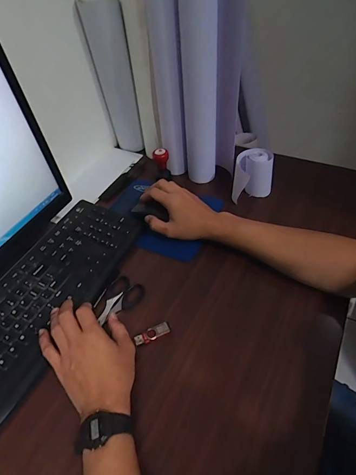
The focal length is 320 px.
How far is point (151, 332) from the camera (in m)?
0.458
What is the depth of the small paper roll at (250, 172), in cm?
64.2
